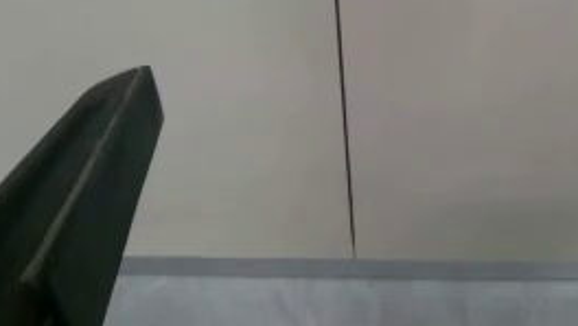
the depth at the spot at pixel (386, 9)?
20.3 inches
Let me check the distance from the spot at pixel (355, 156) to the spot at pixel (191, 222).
7.8 inches
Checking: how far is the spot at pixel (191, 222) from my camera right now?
29.1 inches
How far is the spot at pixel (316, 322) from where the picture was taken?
33.3 inches
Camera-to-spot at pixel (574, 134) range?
23.1 inches
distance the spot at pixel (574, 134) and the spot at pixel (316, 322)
15.5 inches
